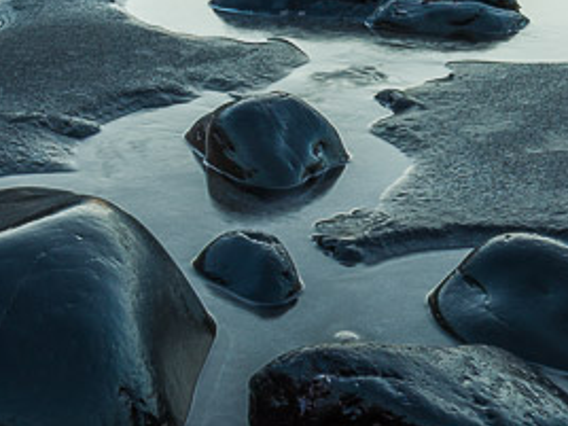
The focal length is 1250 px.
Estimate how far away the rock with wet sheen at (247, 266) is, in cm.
208.4
